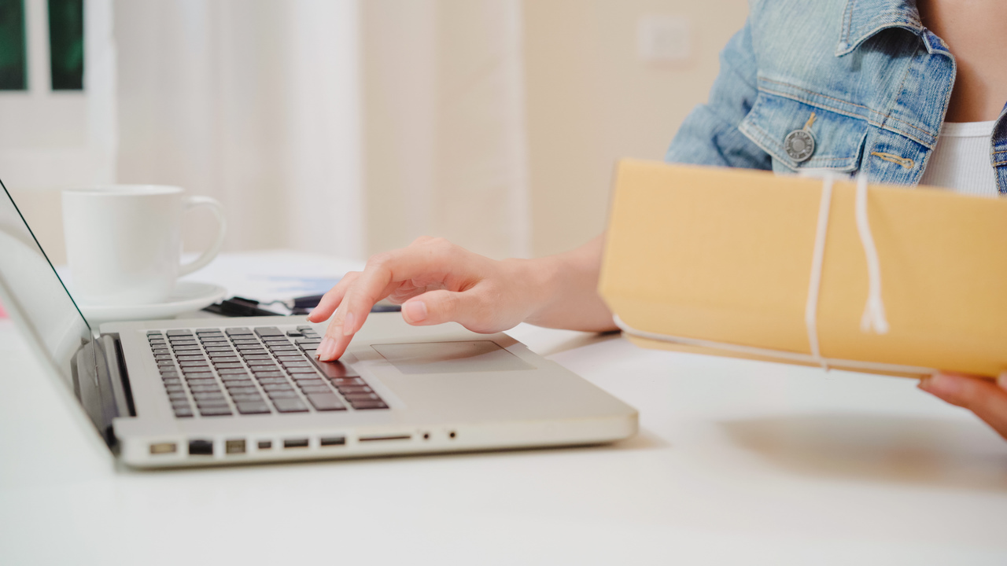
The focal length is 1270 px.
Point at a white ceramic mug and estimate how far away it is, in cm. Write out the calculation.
Location: (131, 240)
Endpoints: (67, 255), (223, 221)
Apparent size = √((223 - 67)² + (255 - 221)²) = 160 px
Physical size ≈ 11.0 cm
Distance = focal length · physical size / apparent size = 1270 · 11.0 / 160 = 87.3 cm
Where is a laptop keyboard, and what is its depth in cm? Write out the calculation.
Location: (254, 373)
Endpoints: (155, 358), (387, 405)
Apparent size = √((387 - 155)² + (405 - 358)²) = 237 px
Physical size ≈ 12.6 cm
Distance = focal length · physical size / apparent size = 1270 · 12.6 / 237 = 67.5 cm
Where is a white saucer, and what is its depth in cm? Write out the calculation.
Location: (158, 310)
Endpoints: (85, 317), (226, 291)
Apparent size = √((226 - 85)² + (317 - 291)²) = 143 px
Physical size ≈ 9.8 cm
Distance = focal length · physical size / apparent size = 1270 · 9.8 / 143 = 87.0 cm
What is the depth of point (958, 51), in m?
0.89
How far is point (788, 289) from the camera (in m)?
0.56
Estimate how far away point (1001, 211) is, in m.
0.55
